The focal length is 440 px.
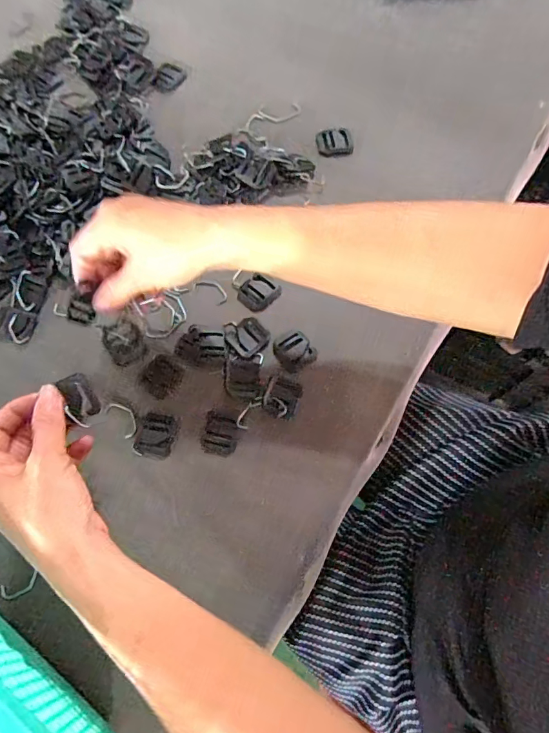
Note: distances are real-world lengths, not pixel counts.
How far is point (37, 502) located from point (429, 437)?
15.54 inches

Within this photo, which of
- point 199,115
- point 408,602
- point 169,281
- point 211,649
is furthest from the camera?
point 199,115

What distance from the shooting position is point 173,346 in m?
0.393

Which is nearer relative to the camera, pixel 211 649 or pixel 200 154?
pixel 211 649

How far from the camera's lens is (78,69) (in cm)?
52.0

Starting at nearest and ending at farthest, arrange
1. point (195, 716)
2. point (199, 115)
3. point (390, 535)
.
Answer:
point (195, 716) → point (390, 535) → point (199, 115)

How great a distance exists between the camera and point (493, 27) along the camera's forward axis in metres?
0.578

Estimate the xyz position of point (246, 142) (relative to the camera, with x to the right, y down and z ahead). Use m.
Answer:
(-0.030, -0.217, 0.480)

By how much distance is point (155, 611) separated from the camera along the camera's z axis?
0.233 meters

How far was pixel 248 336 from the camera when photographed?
15.60 inches

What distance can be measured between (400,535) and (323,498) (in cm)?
13.9

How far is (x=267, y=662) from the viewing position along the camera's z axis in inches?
9.80

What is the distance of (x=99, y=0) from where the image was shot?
556 millimetres

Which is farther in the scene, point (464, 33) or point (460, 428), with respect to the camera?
point (464, 33)

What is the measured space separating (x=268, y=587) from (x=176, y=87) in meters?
0.514

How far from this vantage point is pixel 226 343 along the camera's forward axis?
39.1 cm

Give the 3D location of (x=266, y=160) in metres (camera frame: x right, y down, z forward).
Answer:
(-0.010, -0.193, 0.464)

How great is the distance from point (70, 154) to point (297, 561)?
1.453ft

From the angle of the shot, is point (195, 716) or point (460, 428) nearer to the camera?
point (195, 716)

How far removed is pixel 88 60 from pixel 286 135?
230 mm

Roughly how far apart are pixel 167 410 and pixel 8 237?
22.6 centimetres

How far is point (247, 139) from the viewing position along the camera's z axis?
19.10 inches

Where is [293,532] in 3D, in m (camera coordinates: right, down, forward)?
(0.015, 0.140, 0.345)
